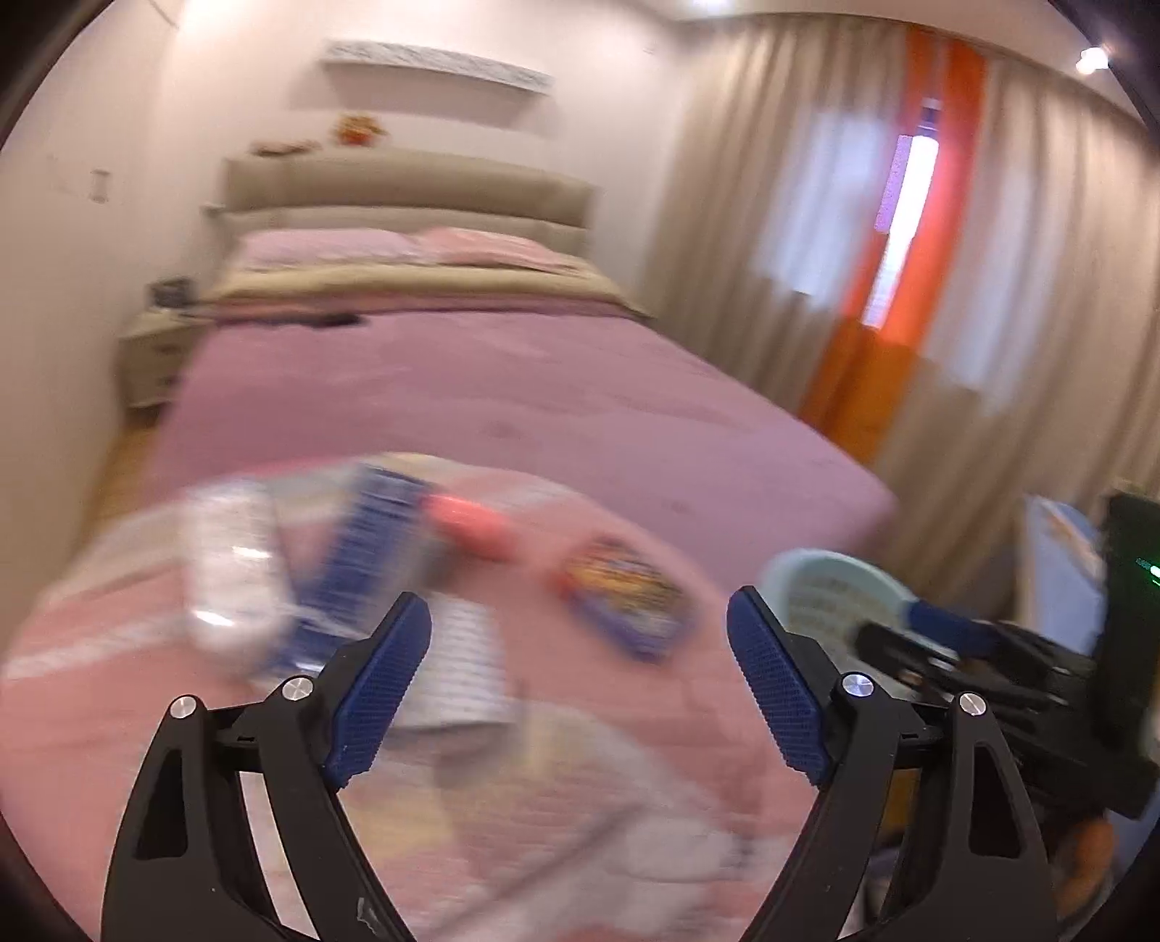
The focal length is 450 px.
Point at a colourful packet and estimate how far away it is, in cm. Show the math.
Position in the image: (628, 598)
Edges: (573, 554), (679, 639)
Size in the image = √((679 - 573)² + (639 - 554)²) = 136 px
True size ≈ 8.9 cm
Depth = focal length · true size / size in the image = 450 · 8.9 / 136 = 29.4 cm
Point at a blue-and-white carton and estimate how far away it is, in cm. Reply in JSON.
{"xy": [363, 551], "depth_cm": 18.8}
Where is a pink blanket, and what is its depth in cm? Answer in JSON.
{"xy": [624, 732], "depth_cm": 21.9}
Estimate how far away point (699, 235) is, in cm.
210.8
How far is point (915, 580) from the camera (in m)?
1.480
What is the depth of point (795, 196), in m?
1.611
